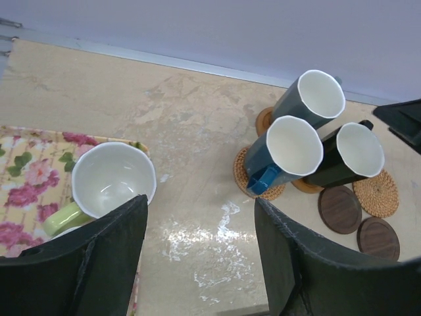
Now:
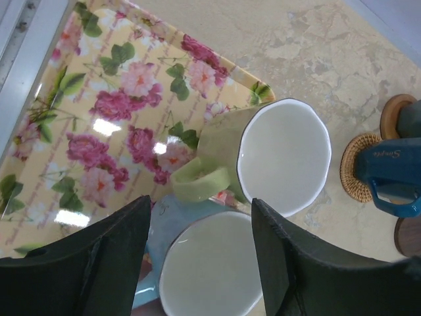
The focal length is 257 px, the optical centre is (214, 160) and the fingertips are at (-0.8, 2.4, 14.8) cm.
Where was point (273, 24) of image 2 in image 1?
[135, 102]
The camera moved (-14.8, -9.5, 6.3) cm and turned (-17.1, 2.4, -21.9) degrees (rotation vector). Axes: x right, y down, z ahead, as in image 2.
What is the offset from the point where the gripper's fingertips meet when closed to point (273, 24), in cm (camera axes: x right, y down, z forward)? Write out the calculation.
In image 1: (135, 102)
Lens distortion: small
Without the rotation = (135, 102) rotated by (17.1, -2.4, 21.9) degrees = (159, -20)
Shift in x = 159 - 273 = -114 px
Pixels from centre = 159 - 214 = -55 px
Depth = (focal length × move right - pixels from centre × move ahead) / shift = (257 × (-14.8) - (-55) × 6.3) / (-114) = (-3803.6 - (-346.5)) / (-114) = -3457.1 / (-114) = 30.3 cm
Right of the camera ≈ 7.1 cm
Down from the camera ≈ -16.2 cm
Offset = (right, down, depth) - fingertips = (7.1, -16.2, 30.3) - (-0.8, 2.4, 14.8) = (7.9, -18.6, 15.5) cm
Between the fingers? no
